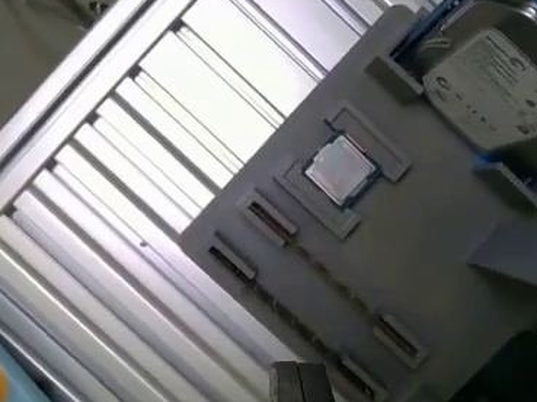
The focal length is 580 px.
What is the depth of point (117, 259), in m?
0.37
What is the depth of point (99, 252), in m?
0.37
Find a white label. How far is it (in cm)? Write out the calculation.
Location: (491, 92)
Endpoints: (453, 52), (533, 137)
Apparent size = sqrt((533 - 453)^2 + (137 - 52)^2) = 117 px
True size: about 5.9 cm
Depth = focal length * true size / apparent size = 580 * 5.9 / 117 = 29.2 cm
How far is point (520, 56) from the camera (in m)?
0.24
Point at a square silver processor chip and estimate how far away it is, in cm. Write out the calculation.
Location: (338, 169)
Endpoints: (320, 150), (362, 192)
Apparent size = sqrt((362 - 320)^2 + (192 - 150)^2) = 59 px
True size: about 3.6 cm
Depth = focal length * true size / apparent size = 580 * 3.6 / 59 = 35.4 cm
